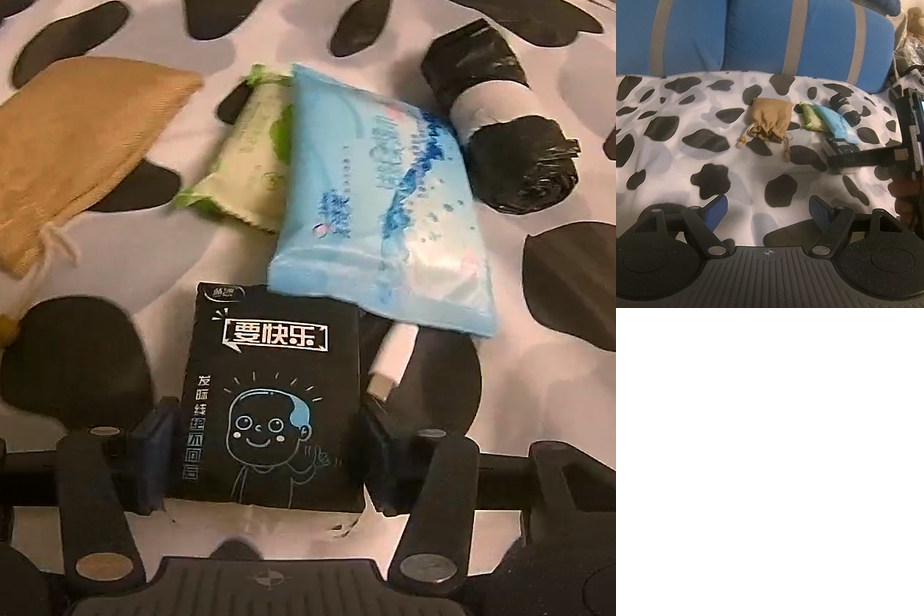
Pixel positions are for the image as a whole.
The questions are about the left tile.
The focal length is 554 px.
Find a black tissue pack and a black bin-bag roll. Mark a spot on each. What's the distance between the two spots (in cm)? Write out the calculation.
Black tissue pack: pixel (276, 398), depth ≈ 12.7 cm
Black bin-bag roll: pixel (505, 127), depth ≈ 20.6 cm
Difference in the image plane ≈ 13.1 cm
Depth difference = 20.6 - 12.7 = 7.9 cm
Total distance = √(difference in the image plane² + depth difference²) = √(13.1² + 7.9²) = 15.3 cm
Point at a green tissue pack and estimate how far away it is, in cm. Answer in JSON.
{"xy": [250, 163], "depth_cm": 21.3}
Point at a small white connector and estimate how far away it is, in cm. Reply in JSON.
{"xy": [389, 368], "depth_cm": 17.5}
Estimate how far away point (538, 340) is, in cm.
17.4
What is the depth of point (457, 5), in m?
0.282
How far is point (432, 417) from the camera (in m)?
0.166
